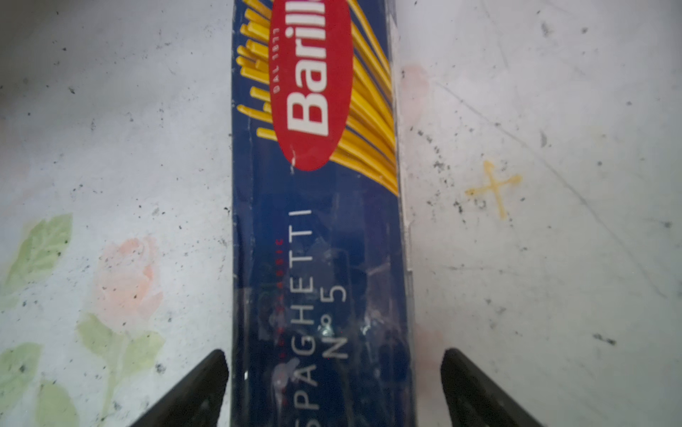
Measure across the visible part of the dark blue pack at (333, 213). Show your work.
Real size: about 6.1 cm
Endpoints: (233, 213), (400, 213)
Apparent size = 400 - 233 = 167 px
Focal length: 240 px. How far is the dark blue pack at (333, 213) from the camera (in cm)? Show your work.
Distance from the camera = focal length * real size / apparent size = 240 * 6.1 / 167 = 8.8 cm
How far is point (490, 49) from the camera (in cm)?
12.3
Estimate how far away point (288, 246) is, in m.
0.083
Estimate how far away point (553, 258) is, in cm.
10.8
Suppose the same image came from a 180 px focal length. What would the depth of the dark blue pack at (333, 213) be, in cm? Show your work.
Distance from the camera = focal length * real size / apparent size = 180 * 6.1 / 167 = 6.6 cm
